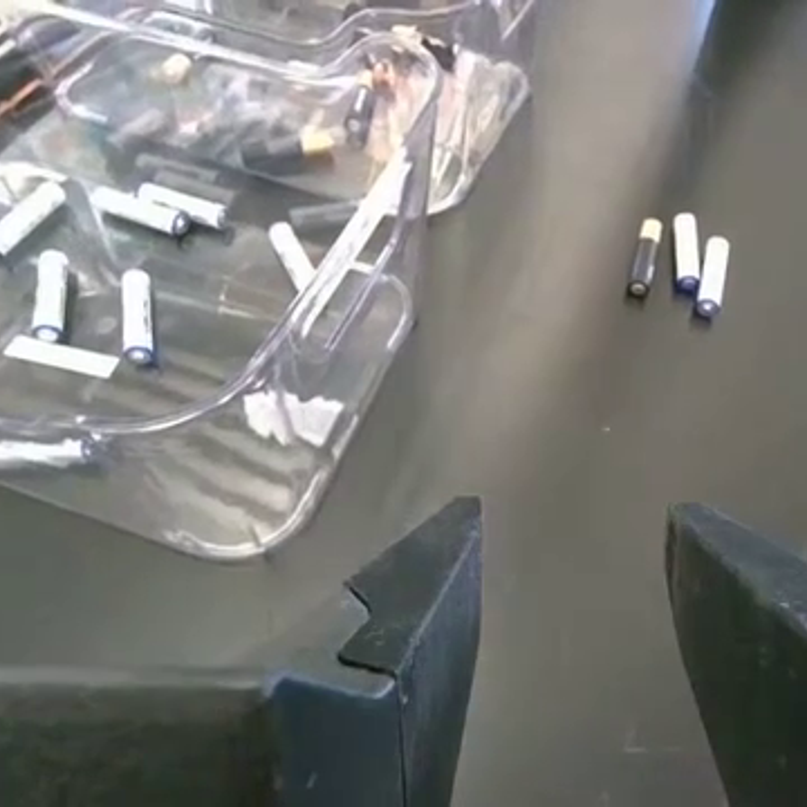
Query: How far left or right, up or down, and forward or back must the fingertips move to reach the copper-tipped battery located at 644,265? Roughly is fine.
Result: Right 5 centimeters, up 0 centimeters and forward 24 centimeters
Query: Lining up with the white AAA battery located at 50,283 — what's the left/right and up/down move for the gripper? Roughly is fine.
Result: Left 20 centimeters and up 0 centimeters
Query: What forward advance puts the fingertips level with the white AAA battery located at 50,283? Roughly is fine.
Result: 20 centimeters
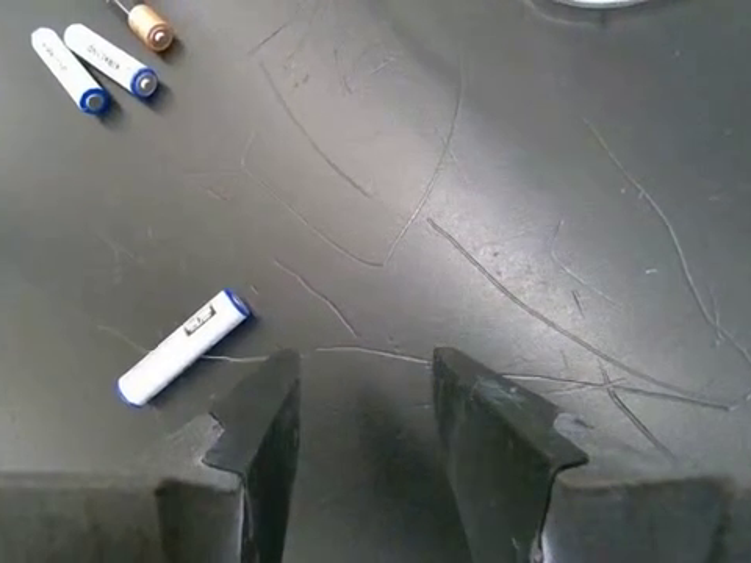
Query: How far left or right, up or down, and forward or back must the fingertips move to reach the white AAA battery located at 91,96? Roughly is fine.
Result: Left 9 centimeters, up 6 centimeters and forward 9 centimeters
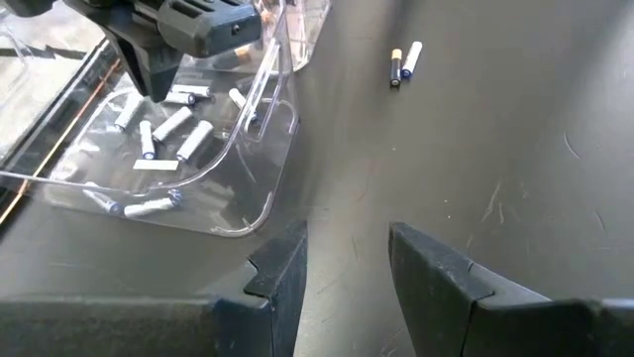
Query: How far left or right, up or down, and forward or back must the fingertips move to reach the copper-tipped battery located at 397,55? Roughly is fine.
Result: Right 7 centimeters, up 7 centimeters and forward 25 centimeters
